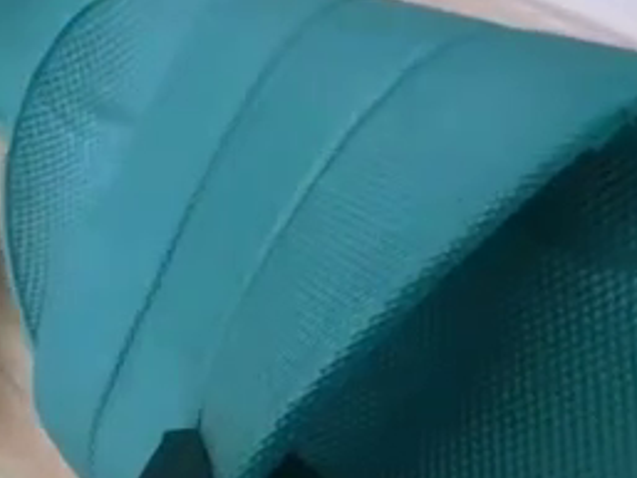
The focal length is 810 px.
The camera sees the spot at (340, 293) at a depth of four inches.
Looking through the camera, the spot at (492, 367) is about six inches away.
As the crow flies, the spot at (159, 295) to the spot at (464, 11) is nine inches.
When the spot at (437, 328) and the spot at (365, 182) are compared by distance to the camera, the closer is the spot at (365, 182).
